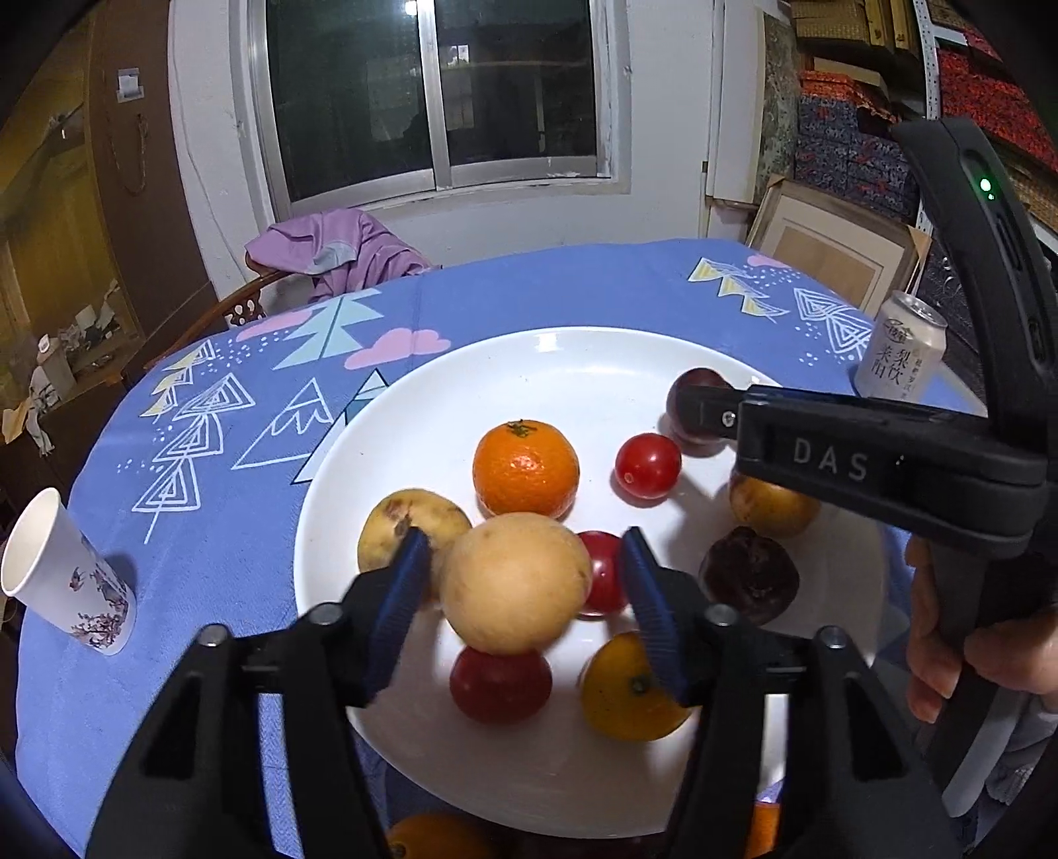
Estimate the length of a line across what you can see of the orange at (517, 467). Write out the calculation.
Actual size ≈ 4.4 cm
Edges: (472, 465), (579, 470)
Size in the image = √((579 − 472)² + (470 − 465)²) = 107 px
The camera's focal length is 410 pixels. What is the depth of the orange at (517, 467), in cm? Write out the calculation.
Distance from the camera = focal length × actual size ÷ size in the image = 410 × 4.4 ÷ 107 = 16.9 cm
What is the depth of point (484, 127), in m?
1.016
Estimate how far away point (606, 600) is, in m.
0.132
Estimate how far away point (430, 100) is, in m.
0.899
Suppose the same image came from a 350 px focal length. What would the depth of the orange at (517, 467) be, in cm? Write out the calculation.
Distance from the camera = focal length × actual size ÷ size in the image = 350 × 4.4 ÷ 107 = 14.4 cm
